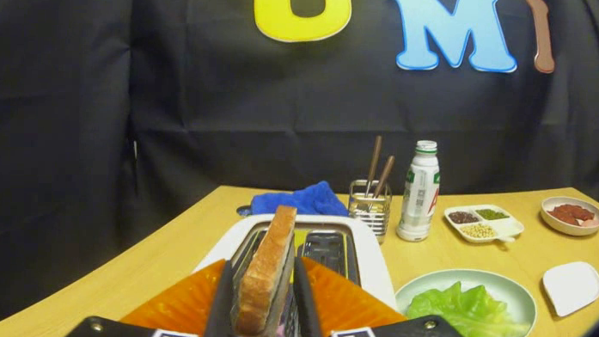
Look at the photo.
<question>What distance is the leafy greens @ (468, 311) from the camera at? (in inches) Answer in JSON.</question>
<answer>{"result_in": 9.4}</answer>
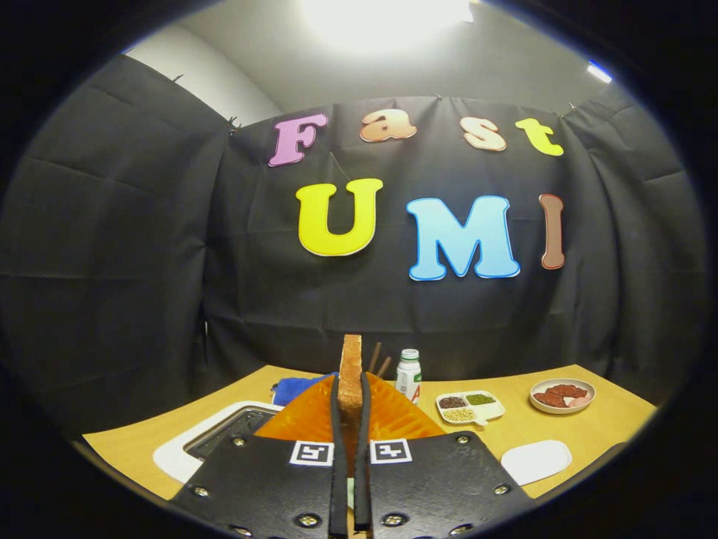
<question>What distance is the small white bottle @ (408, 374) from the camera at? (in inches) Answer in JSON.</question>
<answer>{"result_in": 18.0}</answer>
